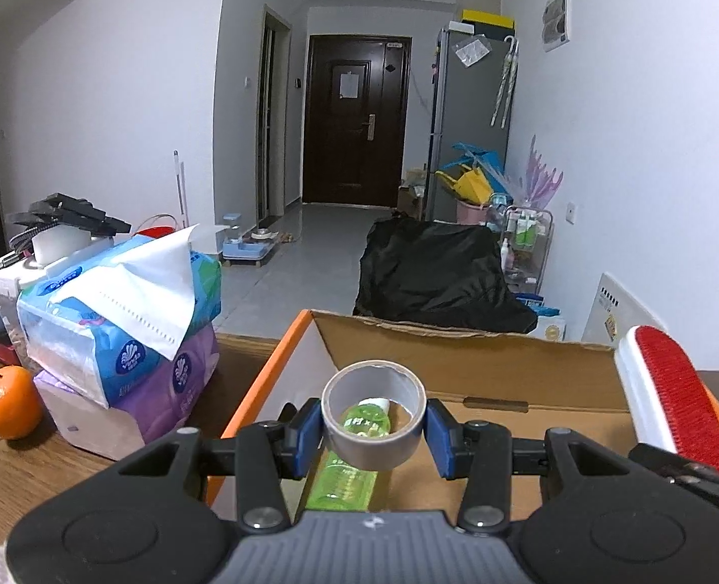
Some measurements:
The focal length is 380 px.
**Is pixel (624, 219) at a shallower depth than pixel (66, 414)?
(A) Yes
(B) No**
B

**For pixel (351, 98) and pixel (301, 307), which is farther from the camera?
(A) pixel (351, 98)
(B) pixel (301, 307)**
A

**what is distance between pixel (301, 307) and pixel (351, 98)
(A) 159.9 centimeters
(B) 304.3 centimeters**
B

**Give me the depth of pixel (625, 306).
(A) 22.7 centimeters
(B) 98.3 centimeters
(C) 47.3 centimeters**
B

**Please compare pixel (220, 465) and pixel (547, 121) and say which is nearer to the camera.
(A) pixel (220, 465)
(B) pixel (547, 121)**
A

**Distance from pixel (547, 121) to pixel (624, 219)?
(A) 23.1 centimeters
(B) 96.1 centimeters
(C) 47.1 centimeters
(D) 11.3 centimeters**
B

